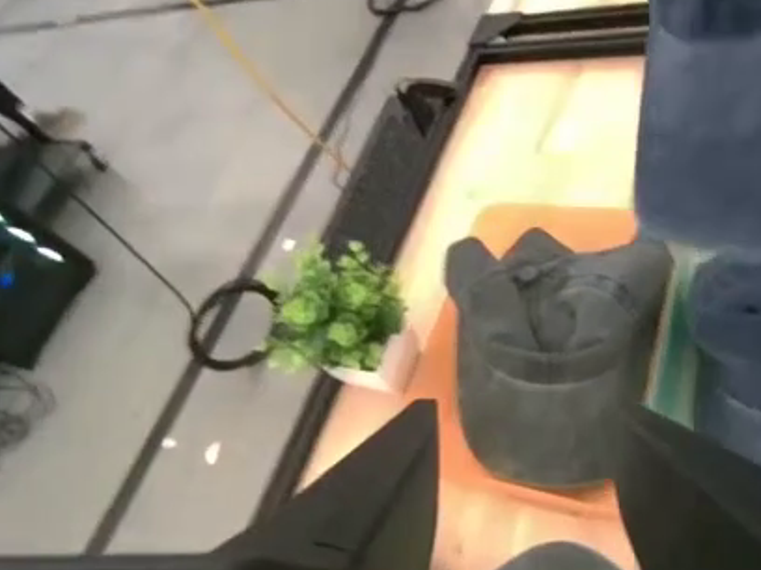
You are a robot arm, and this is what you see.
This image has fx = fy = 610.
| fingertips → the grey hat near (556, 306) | 38.8 cm |
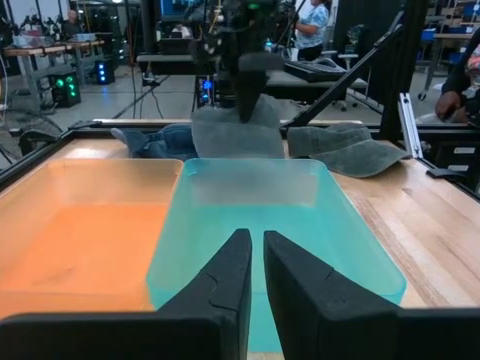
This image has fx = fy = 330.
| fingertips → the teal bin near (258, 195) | 36.2 cm |
